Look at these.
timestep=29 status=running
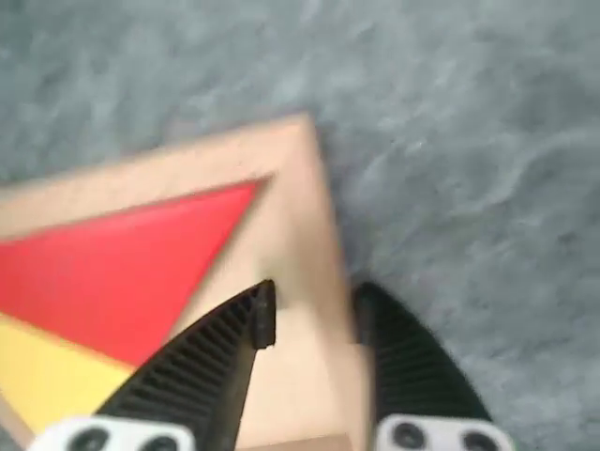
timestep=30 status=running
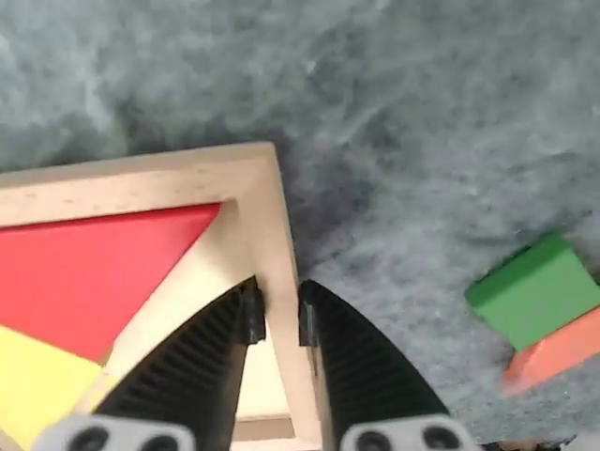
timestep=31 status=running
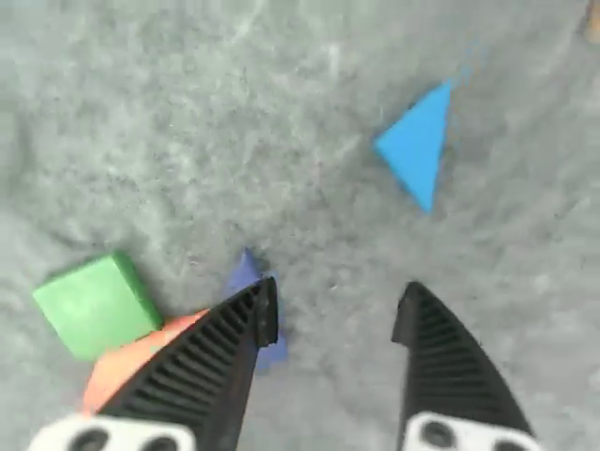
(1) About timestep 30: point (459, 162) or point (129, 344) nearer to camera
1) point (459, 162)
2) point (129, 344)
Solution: 1
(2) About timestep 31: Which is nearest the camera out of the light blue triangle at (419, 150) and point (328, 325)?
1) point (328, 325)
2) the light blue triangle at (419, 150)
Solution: 2
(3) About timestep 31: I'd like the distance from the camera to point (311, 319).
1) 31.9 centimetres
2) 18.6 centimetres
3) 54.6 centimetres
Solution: 2
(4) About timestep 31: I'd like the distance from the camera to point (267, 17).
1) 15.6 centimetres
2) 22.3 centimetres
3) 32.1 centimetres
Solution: 1
